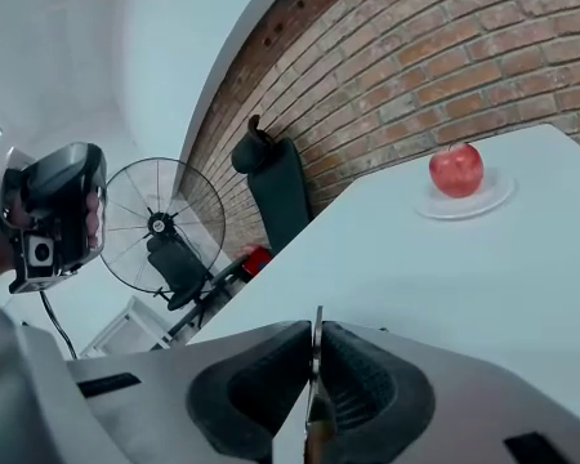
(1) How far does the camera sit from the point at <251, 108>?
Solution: 84.0 centimeters
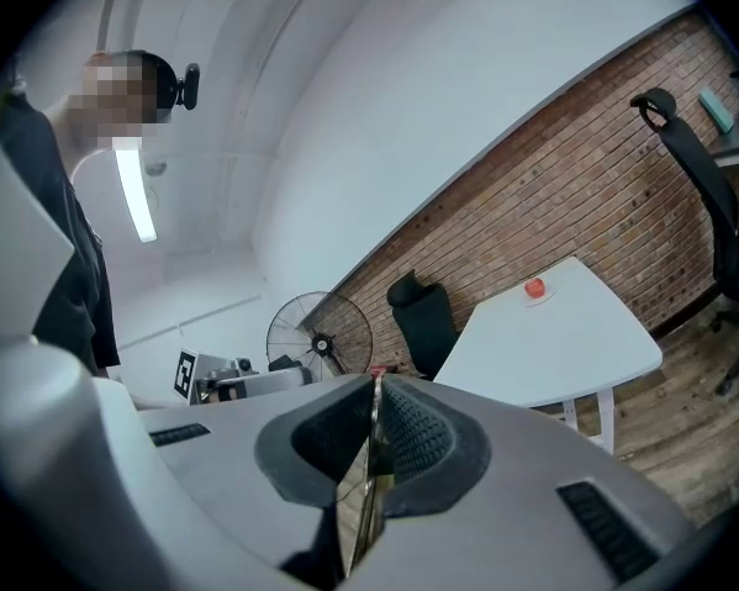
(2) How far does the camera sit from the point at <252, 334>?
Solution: 244.4 centimeters
